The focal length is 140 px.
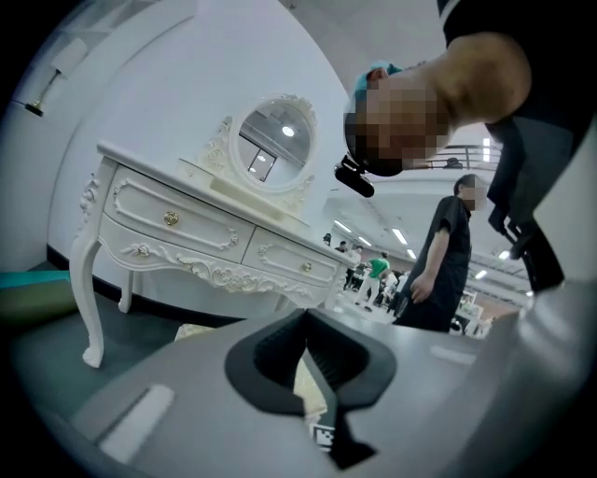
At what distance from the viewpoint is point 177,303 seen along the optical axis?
59.0cm

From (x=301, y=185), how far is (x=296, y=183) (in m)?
0.042

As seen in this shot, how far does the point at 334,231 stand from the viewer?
180.10 inches

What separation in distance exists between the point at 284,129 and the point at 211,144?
0.457 m

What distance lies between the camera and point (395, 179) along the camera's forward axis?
2391 mm

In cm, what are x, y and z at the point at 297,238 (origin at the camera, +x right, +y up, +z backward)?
(-1.1, 0.6, -44.4)

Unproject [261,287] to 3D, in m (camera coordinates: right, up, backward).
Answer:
(-0.123, -0.147, -0.423)

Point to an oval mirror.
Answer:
(270,140)

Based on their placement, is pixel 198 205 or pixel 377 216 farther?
pixel 377 216

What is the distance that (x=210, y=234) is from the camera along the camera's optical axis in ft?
1.062

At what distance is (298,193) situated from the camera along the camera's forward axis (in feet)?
2.771

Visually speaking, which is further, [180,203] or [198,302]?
[198,302]

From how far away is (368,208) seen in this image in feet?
12.508

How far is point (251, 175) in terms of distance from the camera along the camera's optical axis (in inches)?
26.48

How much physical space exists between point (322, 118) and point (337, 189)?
294.0 centimetres

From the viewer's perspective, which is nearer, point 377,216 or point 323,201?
point 323,201

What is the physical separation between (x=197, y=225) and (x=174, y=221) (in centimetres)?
5.4

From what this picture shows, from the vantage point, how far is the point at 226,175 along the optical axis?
1.989 feet

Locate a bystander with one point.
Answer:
[448, 252]
